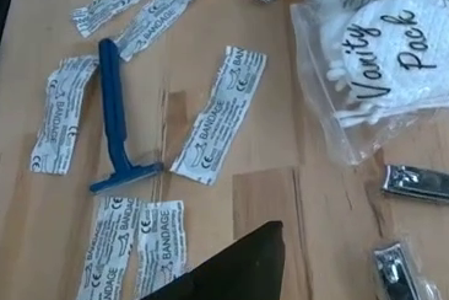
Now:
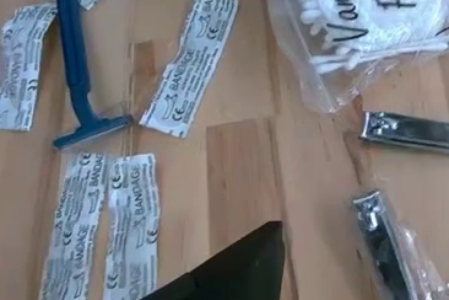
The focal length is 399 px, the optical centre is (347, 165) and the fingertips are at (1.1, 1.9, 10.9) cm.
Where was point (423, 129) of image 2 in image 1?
[443, 183]
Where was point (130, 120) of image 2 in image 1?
[161, 167]
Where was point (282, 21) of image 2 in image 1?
[309, 77]
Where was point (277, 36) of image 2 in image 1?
[304, 91]
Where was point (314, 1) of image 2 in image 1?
[340, 61]
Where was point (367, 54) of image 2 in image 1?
[389, 110]
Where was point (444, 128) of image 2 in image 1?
out of view
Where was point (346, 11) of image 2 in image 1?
[370, 71]
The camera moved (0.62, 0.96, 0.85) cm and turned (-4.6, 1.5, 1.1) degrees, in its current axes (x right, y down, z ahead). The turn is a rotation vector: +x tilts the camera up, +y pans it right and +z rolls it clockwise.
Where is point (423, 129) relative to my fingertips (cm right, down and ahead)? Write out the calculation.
Same point in image 1: (443, 183)
Lens distortion: small
Corrected for the turn = (443, 183) rotated by (4.6, -1.5, -1.1) degrees = (432, 149)
Shift in y = 149 - 129 = 20 px
Pixels from centre = 149 - 165 = -16 px
Depth = (focal length · move down - pixels from centre · move ahead) / shift = (399 · 0.96 - (-16) · 0.85) / 20 = (383.04 - (-13.6)) / 20 = 396.64 / 20 = 19.8 cm
Right of the camera = (x - centre x) · depth / focal length = (423 - 347) · 19.8 / 399 = 3.8 cm
Down from the camera = (y - centre y) · depth / focal length = (129 - 165) · 19.8 / 399 = -1.8 cm
From the fingertips = (right, down, depth) - fingertips = (3.8, -1.8, 19.8) - (1.1, 1.9, 10.9) = (2.7, -3.7, 8.9) cm
Would the fingertips close on that exact spot? no
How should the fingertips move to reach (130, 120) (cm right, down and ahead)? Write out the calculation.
Same point in image 1: (161, 167)
Lens distortion: small
Corrected for the turn = (161, 167) rotated by (4.6, -1.5, -1.1) degrees = (147, 138)
Shift in y = 138 - 120 = 18 px
Pixels from centre = 138 - 165 = -27 px
Depth = (focal length · move down - pixels from centre · move ahead) / shift = (399 · 0.96 - (-27) · 0.85) / 18 = (383.04 - (-22.95)) / 18 = 405.99 / 18 = 22.6 cm
Right of the camera = (x - centre x) · depth / focal length = (130 - 347) · 22.6 / 399 = -12.3 cm
Down from the camera = (y - centre y) · depth / focal length = (120 - 165) · 22.6 / 399 = -2.5 cm
From the fingertips = (right, down, depth) - fingertips = (-12.3, -2.5, 22.6) - (1.1, 1.9, 10.9) = (-13.4, -4.4, 11.7) cm
Would the fingertips close on that exact spot? no
